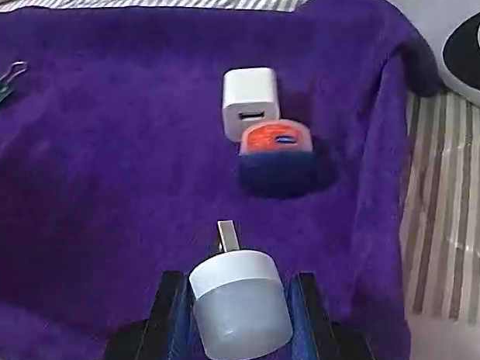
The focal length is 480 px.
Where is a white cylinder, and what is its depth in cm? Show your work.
Position in the image: (240, 296)
Edge pixels: (228, 252), (251, 358)
Apparent size = √((251 - 228)² + (358 - 252)²) = 108 px
Real size ≈ 2.6 cm
Distance = focal length · real size / apparent size = 480 · 2.6 / 108 = 11.6 cm
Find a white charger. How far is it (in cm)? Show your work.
Position in the image: (249, 90)
Edge pixels: (221, 107), (279, 102)
Apparent size = √((279 - 221)² + (107 - 102)²) = 58 px
Real size ≈ 2.8 cm
Distance = focal length · real size / apparent size = 480 · 2.8 / 58 = 23.2 cm
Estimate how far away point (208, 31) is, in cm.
27.9
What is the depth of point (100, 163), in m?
0.246
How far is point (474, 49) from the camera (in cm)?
21.9
